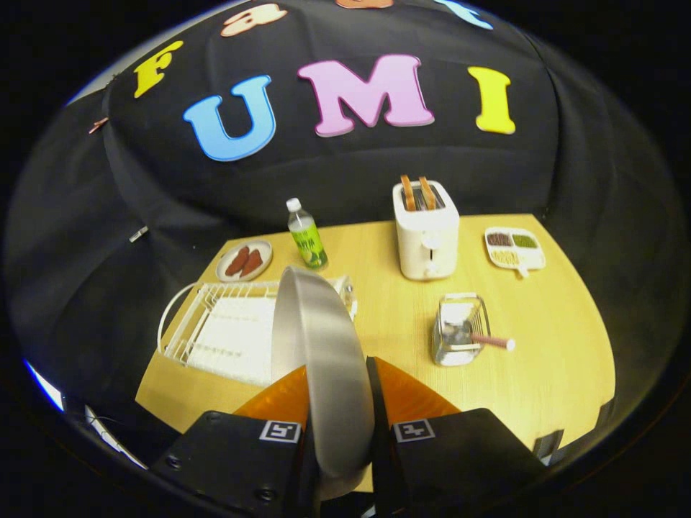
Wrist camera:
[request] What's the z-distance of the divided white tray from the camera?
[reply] Roughly 46 cm
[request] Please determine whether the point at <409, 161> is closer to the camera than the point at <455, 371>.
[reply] Nope
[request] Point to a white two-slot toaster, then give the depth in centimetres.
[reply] <426, 234>, 40 cm
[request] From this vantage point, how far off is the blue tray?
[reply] I can't find the blue tray in this picture.
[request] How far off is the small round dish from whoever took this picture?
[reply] Roughly 66 cm
